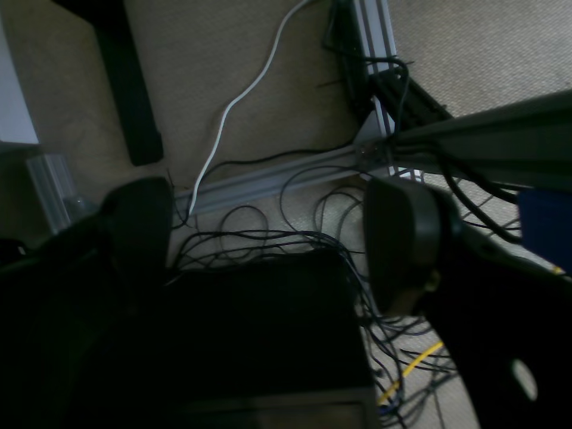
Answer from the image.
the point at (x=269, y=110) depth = 76.5 cm
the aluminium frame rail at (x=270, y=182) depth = 77.6 cm
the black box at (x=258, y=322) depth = 48.5 cm
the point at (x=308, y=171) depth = 76.0 cm
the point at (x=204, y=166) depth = 80.6 cm
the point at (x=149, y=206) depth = 9.3 cm
